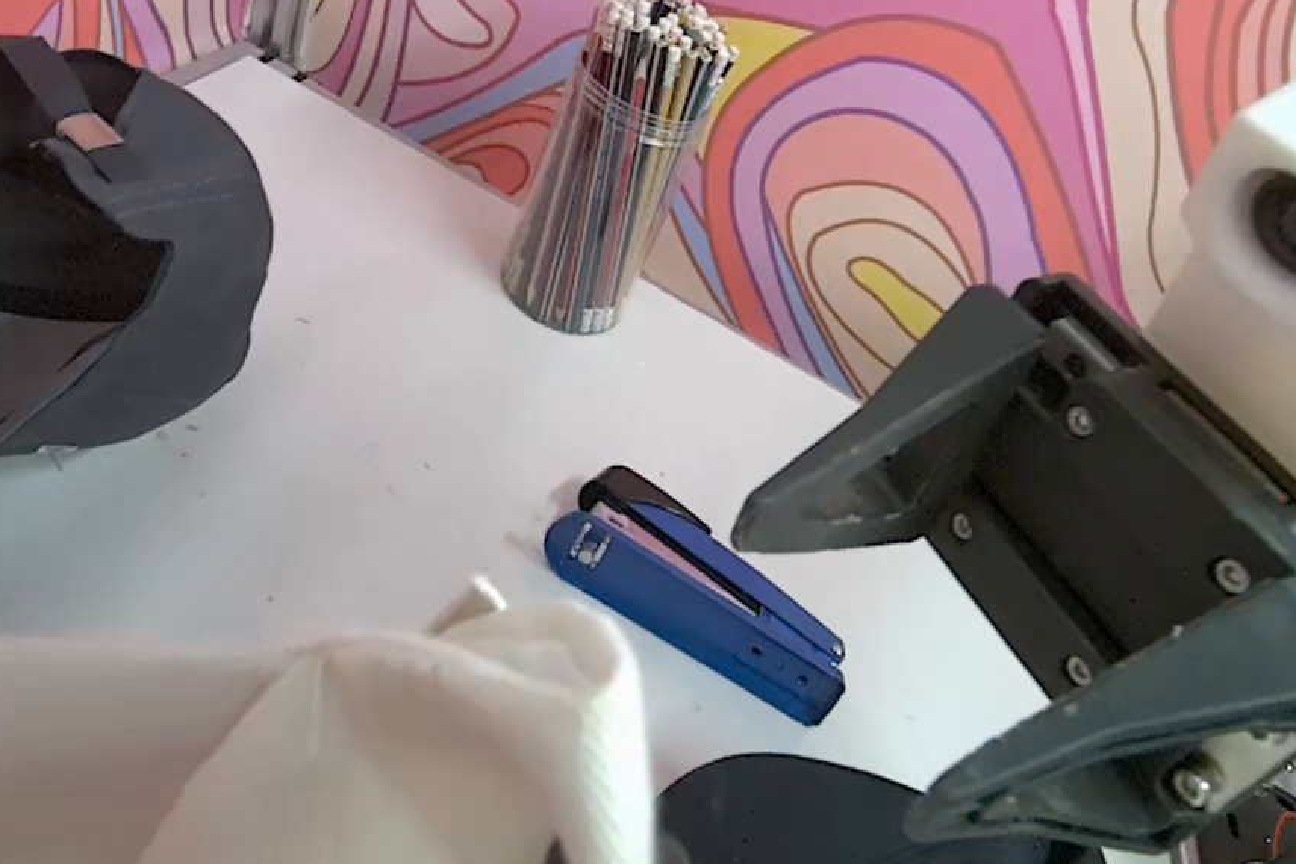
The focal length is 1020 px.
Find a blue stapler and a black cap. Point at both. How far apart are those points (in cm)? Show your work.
Blue stapler: pixel (632, 548), depth ≈ 48.8 cm
Black cap: pixel (26, 309), depth ≈ 48.3 cm
Offset in the image plane ≈ 30.8 cm
Depth offset = 48.8 − 48.3 = 0.5 cm
Distance = √(offset in the image plane² + depth offset²) = √(30.8² + 0.5²) = 30.8 cm
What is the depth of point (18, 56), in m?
0.43
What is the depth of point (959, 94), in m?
0.66
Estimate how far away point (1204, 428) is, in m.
0.21
